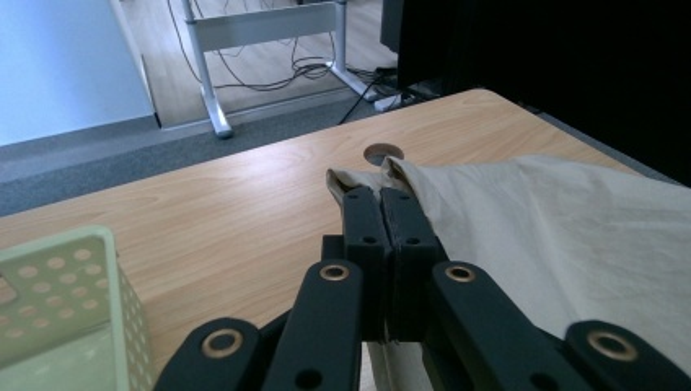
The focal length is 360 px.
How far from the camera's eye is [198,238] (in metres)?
0.34

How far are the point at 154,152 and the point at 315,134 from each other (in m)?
1.33

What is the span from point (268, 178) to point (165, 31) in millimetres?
2871

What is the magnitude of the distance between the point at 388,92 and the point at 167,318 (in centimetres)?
178.0

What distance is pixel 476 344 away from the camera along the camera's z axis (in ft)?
0.17

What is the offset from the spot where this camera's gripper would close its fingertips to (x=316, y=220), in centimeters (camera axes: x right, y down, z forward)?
(-3.8, 1.8, 24.2)

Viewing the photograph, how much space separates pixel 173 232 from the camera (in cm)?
34.2

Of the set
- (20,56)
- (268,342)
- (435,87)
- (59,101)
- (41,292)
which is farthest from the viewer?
(435,87)

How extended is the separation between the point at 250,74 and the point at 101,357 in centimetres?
209.1

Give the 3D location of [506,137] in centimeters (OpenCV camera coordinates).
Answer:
(21.5, -7.8, 47.1)

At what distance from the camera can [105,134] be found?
5.067 feet

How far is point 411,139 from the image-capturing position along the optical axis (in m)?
0.47

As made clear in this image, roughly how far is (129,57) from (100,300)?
4.945 feet

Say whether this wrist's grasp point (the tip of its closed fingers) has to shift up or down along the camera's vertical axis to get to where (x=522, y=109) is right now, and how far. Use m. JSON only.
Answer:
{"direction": "up", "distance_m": 0.136}

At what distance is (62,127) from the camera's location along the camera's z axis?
146.1 centimetres

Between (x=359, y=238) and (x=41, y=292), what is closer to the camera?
(x=359, y=238)

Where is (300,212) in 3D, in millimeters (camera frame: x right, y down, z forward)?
(-46, 17, 364)

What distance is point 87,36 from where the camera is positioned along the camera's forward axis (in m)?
1.32

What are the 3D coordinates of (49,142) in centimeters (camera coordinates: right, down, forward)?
(-123.0, -22.1, 145.8)

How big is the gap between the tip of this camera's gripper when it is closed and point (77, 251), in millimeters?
223

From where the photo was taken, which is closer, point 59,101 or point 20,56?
point 20,56

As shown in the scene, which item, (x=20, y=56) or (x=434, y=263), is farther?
(x=20, y=56)

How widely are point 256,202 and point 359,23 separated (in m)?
2.90

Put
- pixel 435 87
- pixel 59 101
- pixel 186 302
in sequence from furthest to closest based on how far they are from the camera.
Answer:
1. pixel 435 87
2. pixel 59 101
3. pixel 186 302

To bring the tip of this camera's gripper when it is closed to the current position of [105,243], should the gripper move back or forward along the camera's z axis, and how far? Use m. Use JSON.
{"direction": "forward", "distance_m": 0.117}

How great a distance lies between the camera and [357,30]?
278.1cm

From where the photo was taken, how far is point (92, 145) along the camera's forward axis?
1.52 meters
